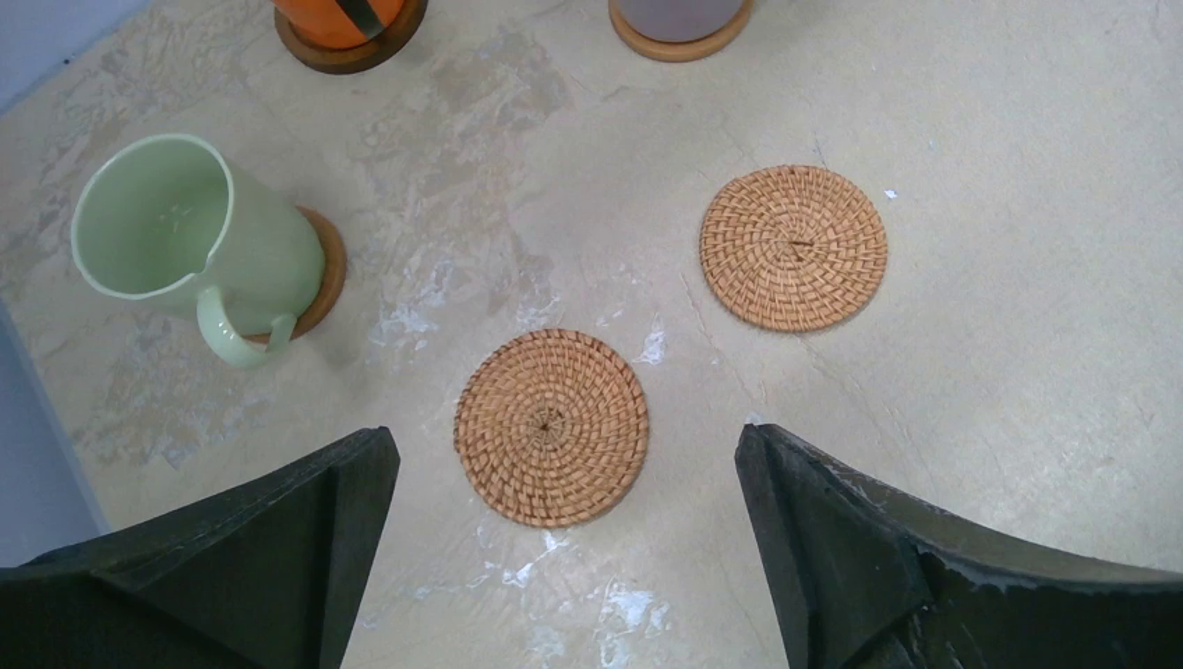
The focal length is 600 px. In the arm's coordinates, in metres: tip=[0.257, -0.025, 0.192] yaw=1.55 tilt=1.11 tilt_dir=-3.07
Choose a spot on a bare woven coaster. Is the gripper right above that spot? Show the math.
Bare woven coaster: pixel (551, 425)
Where the gripper would land: (646, 475)
Offset right in the image ≈ -0.050 m
Offset up in the image ≈ 0.027 m
Image right, in the arm's axes = (cos(yaw), sin(yaw)) = (cos(1.55), sin(1.55)) = (0.021, 1.000)
Image up, in the arm's axes = (-sin(yaw), cos(yaw)) = (-1.000, 0.021)
Move = offset right × image right + offset up × image up = -0.050 × (0.021, 1.000) + 0.027 × (-1.000, 0.021) = (-0.028, -0.049) m
New position = tip + move = (0.257, -0.025) + (-0.028, -0.049) = (0.229, -0.074) m
Length of the move = √((-0.028)² + (-0.049)²) = 0.056 m
Lined up (within 0.02 m)? 0.056 ≥ 0.02, so no
